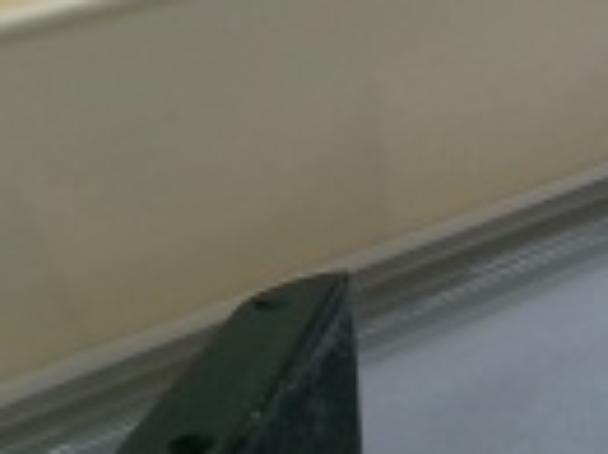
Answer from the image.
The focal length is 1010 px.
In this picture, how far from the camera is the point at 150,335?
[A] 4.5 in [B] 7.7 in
[B] 7.7 in
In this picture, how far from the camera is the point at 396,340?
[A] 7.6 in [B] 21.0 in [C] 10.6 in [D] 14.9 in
[A] 7.6 in
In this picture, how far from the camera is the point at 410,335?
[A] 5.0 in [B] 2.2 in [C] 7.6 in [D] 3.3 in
[C] 7.6 in
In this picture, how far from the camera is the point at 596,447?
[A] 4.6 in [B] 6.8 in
[B] 6.8 in
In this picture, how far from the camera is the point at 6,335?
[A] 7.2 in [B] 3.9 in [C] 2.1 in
[A] 7.2 in
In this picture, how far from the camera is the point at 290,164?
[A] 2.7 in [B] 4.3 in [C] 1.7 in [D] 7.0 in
[D] 7.0 in
